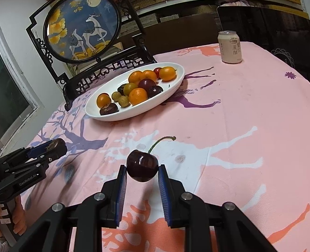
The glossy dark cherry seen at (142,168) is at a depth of 11.0cm.
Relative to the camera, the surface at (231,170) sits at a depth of 13.9cm.
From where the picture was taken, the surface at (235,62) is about 32.7cm away.
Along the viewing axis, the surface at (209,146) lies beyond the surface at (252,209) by 7.7cm.
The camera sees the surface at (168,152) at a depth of 19.0cm.
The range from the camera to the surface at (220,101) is 23.1cm.
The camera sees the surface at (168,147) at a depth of 19.7cm.
